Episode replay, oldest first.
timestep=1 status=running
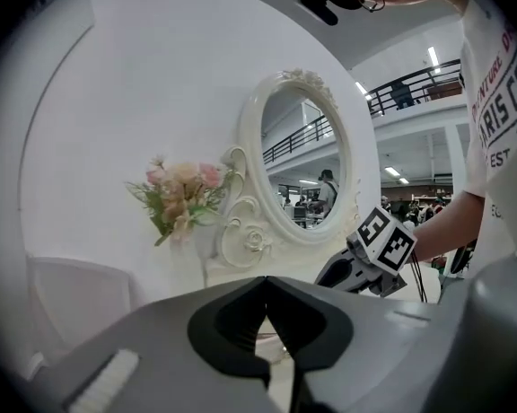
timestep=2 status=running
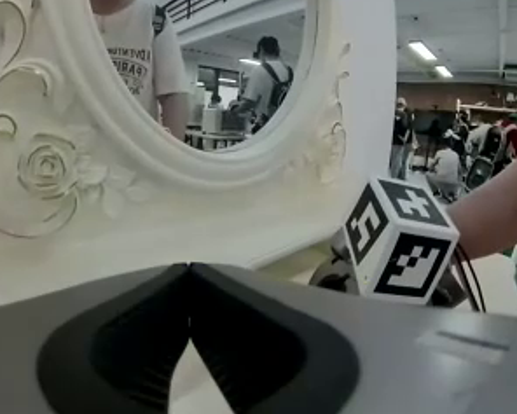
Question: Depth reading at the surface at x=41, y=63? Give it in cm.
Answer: 16.6

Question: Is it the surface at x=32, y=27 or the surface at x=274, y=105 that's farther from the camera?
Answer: surface at x=274, y=105

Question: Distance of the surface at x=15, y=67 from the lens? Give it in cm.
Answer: 15.2

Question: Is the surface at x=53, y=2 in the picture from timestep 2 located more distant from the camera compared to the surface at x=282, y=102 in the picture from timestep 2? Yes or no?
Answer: No.

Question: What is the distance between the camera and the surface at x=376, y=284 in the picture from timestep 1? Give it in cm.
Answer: 15.2

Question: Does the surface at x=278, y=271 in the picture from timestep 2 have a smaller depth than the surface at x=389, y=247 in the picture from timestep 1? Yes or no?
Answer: No.

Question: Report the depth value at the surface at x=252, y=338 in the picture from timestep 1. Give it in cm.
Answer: 7.6

